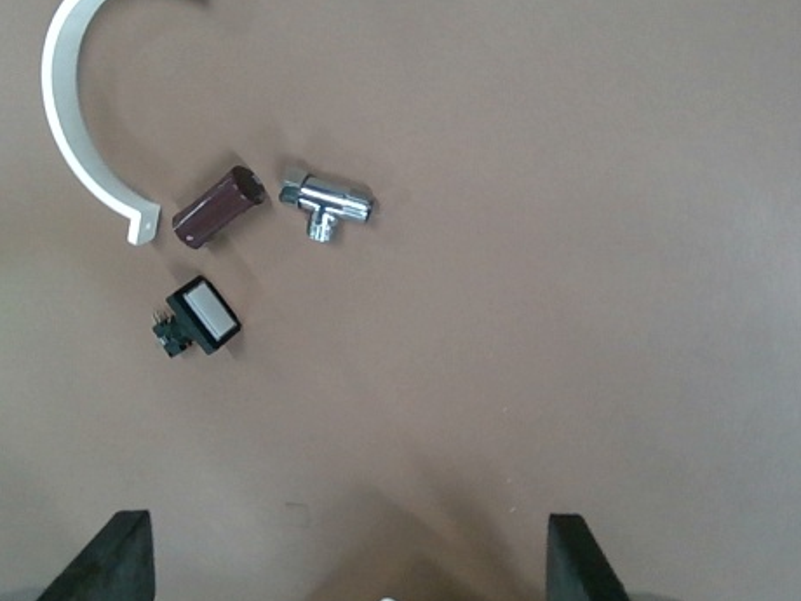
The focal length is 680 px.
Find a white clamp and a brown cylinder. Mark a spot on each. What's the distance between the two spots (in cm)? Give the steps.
White clamp: at (68, 82), depth ≈ 45.7 cm
Brown cylinder: at (216, 206), depth ≈ 44.1 cm
Difference across the image ≈ 13.7 cm
Depth difference = 45.7 - 44.1 = 1.6 cm
Total distance = √(difference across the image² + depth difference²) = √(13.7² + 1.6²) = 13.8 cm
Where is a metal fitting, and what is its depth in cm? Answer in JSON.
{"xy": [326, 199], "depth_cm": 42.6}
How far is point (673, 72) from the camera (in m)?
0.37
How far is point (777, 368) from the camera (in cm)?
41.2
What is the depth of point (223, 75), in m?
0.43
